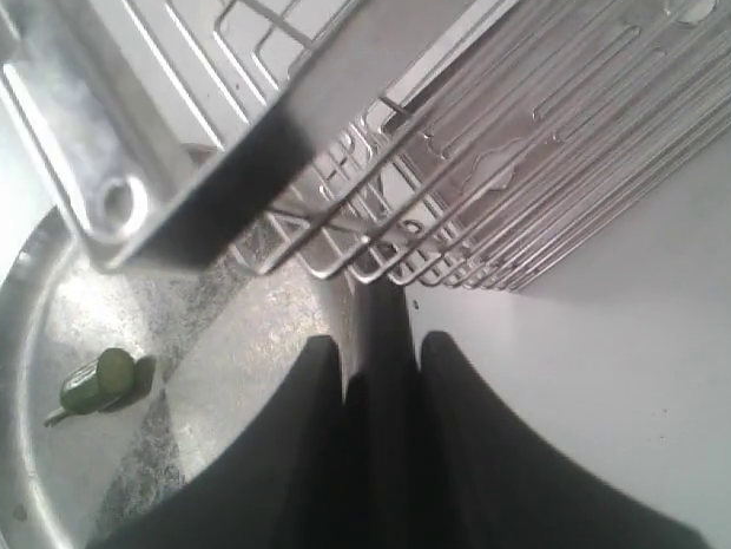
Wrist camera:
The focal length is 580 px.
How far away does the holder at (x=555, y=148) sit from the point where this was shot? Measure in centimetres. I'd estimate 25.4 cm.
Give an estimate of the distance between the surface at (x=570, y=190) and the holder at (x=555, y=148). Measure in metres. Approximately 0.020 m.
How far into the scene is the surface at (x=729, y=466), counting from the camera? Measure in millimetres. Close to 222 mm.
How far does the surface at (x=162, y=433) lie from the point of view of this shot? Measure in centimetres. The depth is 33.0 cm.
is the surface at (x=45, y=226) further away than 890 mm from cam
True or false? false
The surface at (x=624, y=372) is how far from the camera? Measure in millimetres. Depth: 241 mm.
